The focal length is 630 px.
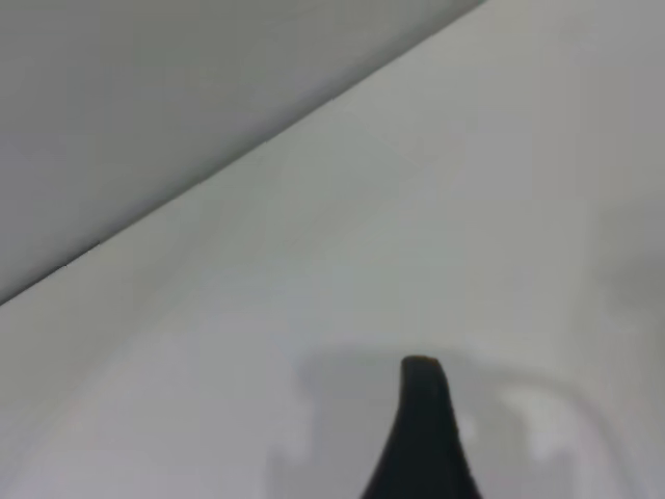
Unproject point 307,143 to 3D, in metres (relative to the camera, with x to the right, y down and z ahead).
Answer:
(-0.021, -0.072, 0.405)

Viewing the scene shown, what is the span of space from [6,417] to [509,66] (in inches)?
14.72

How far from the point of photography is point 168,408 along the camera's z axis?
373 mm

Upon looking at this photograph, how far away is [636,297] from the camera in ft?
1.16

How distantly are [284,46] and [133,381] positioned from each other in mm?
217

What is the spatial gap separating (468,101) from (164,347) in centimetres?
23.9

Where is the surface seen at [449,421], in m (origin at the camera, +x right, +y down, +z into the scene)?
(0.017, 0.025, 0.099)

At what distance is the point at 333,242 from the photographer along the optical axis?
1.263 feet

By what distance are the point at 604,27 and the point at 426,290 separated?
0.20m

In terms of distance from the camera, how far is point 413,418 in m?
0.10

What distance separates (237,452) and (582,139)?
27.1 cm

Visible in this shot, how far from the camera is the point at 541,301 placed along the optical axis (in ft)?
1.18

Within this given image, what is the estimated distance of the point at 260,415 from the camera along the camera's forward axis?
36.5cm

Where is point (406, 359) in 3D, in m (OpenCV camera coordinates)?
(0.038, 0.058, 0.360)

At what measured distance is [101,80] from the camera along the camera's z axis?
0.32m

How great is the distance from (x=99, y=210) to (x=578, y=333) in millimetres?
296

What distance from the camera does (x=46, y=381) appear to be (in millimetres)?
388

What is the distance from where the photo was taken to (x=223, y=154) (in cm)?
43.0
